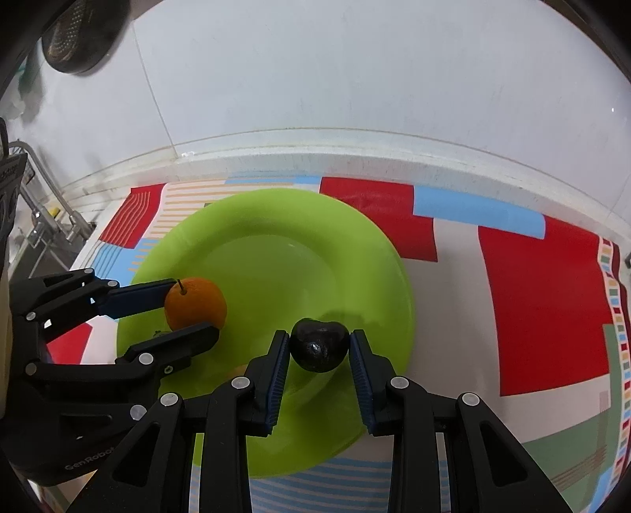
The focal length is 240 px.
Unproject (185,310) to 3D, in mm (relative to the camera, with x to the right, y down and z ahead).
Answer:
(-78, 23, 124)

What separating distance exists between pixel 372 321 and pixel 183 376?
0.128 m

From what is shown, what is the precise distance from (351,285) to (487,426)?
0.392ft

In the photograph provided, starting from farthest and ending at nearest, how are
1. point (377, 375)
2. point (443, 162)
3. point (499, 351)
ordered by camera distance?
1. point (443, 162)
2. point (499, 351)
3. point (377, 375)

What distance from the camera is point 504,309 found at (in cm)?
14.5

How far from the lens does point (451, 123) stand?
0.159 m

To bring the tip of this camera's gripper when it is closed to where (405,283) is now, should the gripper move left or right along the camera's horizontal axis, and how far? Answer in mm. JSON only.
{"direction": "right", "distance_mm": 52}

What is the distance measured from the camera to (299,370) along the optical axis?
0.439 ft

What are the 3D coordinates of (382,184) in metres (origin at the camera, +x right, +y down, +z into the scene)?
(0.058, -0.079, 0.207)

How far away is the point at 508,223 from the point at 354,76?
19.4 cm

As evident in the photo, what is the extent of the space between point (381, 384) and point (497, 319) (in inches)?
5.12

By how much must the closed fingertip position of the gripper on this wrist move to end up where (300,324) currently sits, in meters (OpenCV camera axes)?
(-0.010, -0.010, -0.011)

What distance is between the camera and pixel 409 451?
0.045 m

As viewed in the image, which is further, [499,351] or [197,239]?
[197,239]

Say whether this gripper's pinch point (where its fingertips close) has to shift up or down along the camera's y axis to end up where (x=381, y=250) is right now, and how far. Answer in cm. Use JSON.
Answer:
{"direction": "up", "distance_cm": 5.0}

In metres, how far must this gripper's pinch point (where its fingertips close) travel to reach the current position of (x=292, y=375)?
0.030

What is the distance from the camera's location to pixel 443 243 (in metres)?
0.184

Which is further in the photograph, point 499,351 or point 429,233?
point 429,233

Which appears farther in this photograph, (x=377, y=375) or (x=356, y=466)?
(x=356, y=466)

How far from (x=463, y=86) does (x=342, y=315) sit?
0.674 ft

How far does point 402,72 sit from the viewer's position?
135 millimetres

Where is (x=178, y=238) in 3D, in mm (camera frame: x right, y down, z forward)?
(-126, -30, 190)

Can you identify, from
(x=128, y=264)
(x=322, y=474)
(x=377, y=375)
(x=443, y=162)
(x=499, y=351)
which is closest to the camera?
(x=377, y=375)

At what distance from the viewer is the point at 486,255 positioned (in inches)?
6.80

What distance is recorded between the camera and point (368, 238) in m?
0.169

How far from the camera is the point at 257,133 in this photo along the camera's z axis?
210mm

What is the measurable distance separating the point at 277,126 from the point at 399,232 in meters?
0.151
